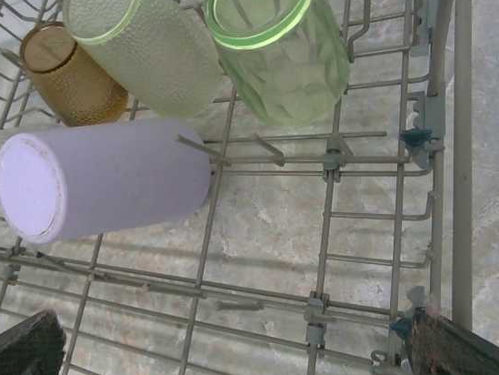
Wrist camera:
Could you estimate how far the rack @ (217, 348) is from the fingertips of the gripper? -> 19.9 cm.
